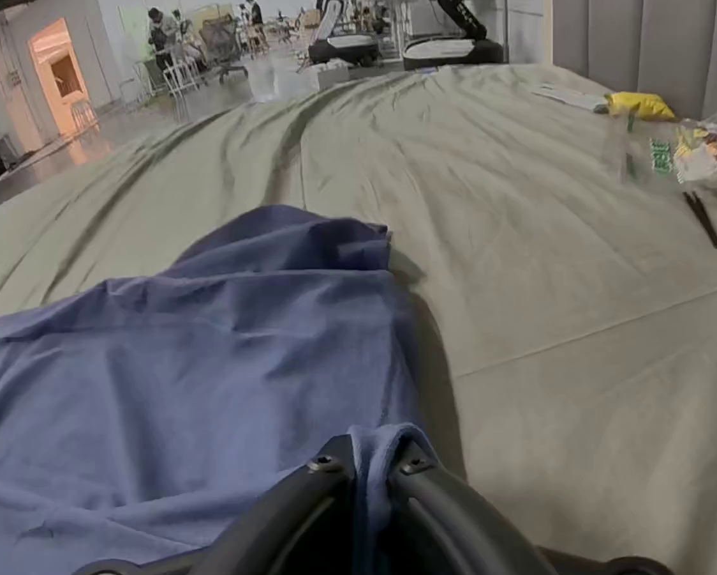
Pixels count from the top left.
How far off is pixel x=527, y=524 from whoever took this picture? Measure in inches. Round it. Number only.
5

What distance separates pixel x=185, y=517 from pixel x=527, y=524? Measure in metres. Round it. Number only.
0.15

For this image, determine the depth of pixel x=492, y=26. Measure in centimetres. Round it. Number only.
267

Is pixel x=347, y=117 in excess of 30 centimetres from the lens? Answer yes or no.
yes

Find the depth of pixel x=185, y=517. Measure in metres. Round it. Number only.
0.12

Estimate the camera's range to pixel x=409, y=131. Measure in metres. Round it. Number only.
0.45

